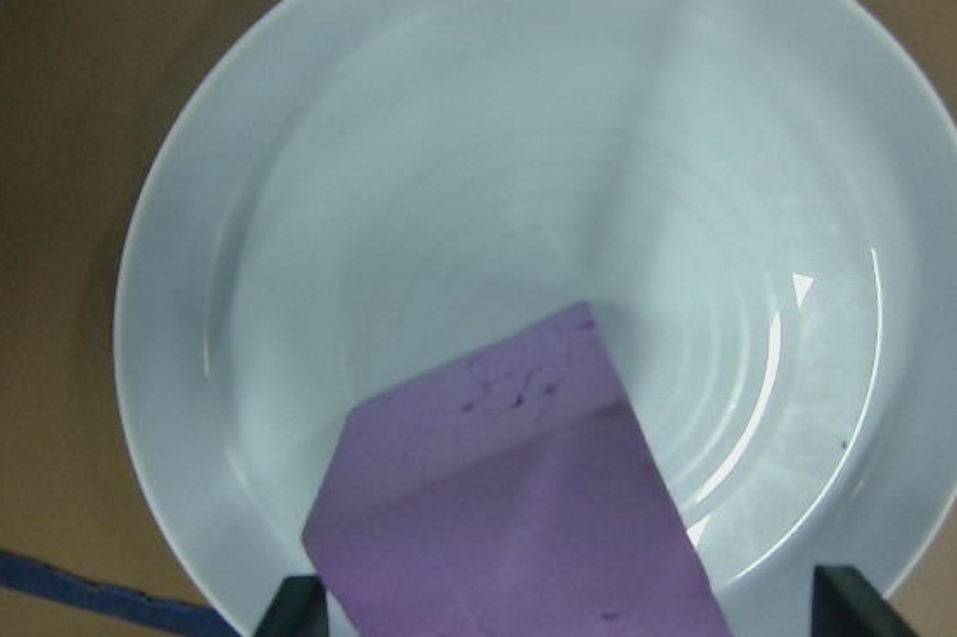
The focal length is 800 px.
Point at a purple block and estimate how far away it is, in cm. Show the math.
Position in the image: (494, 532)
Opposite edges: (361, 635), (669, 499)
Apparent size = √((669 − 361)² + (635 − 499)²) = 337 px
True size ≈ 5.7 cm
Depth = focal length × true size ÷ apparent size = 800 × 5.7 ÷ 337 = 13.5 cm
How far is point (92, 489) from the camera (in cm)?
19.4
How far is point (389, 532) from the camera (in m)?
0.134
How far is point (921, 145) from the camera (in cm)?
17.5
